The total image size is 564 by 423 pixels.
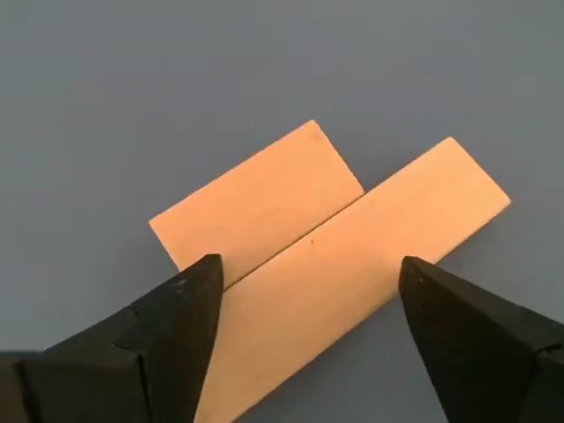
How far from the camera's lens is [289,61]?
12.3 cm

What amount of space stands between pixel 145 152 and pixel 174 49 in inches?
1.41

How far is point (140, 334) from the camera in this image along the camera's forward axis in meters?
0.064

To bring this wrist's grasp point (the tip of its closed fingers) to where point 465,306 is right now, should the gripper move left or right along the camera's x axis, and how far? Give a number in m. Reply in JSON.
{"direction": "right", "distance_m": 0.029}

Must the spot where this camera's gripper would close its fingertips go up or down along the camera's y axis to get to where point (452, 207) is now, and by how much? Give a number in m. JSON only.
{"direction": "up", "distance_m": 0.021}

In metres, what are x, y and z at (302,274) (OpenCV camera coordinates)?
(0.005, 0.016, 0.095)

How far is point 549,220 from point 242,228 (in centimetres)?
9.2

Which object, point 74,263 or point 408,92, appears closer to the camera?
point 74,263

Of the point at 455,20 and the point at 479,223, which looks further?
the point at 455,20

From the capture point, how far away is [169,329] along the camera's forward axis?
69 mm

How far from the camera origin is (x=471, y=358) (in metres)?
0.075

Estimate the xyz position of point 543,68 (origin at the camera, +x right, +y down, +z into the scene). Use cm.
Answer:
(8.8, -4.8, 12.9)

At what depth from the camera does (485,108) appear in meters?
0.123

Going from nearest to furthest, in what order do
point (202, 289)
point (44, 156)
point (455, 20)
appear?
point (202, 289) < point (44, 156) < point (455, 20)

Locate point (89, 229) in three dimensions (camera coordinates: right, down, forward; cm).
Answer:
(-5.3, 0.5, 10.4)

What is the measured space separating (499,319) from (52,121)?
0.411 feet

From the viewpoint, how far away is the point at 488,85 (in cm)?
12.6

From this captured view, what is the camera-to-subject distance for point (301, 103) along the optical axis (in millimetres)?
119

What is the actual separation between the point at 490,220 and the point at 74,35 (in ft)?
0.455

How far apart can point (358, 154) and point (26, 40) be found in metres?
0.110

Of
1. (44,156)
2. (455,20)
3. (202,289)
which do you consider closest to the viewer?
(202,289)

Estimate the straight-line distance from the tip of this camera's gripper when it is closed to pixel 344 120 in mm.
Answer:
51

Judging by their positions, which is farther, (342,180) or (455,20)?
(455,20)

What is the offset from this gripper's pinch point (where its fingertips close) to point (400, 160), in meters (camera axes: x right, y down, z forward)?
(0.028, -0.036, 0.007)

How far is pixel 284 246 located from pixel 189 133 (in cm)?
4.6

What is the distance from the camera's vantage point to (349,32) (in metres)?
0.127

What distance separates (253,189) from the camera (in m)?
0.100
